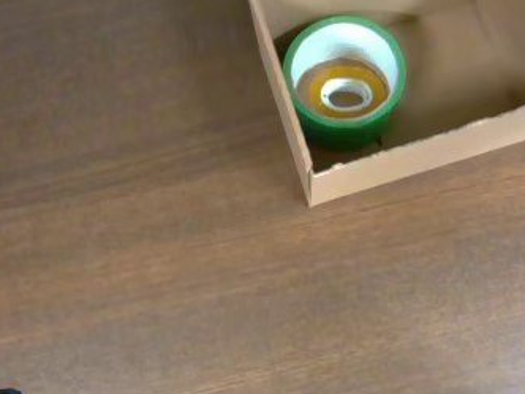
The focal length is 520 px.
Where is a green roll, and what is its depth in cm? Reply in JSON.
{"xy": [343, 67], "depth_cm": 41.2}
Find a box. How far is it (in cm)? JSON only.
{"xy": [470, 3], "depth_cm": 43.7}
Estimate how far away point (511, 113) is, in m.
0.323
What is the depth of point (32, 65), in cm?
45.3
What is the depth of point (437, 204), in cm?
40.6
